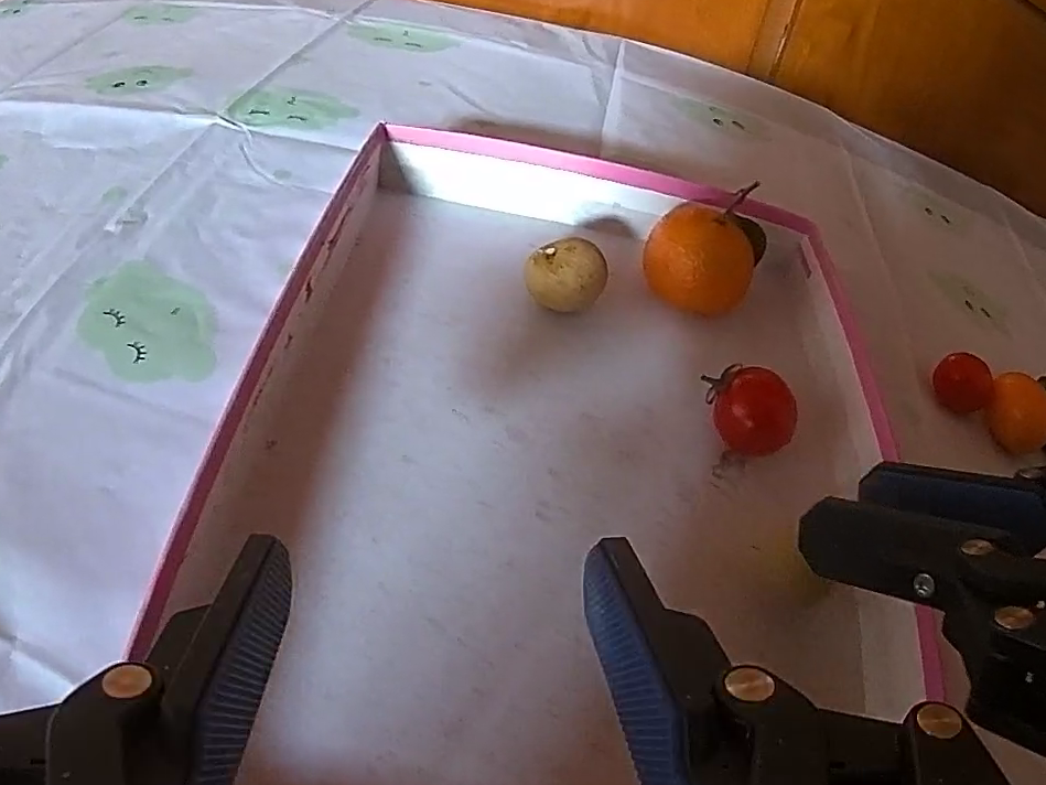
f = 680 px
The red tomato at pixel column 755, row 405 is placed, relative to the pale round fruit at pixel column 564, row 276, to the right in this shot.
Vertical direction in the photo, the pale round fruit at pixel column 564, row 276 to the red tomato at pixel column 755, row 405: down.
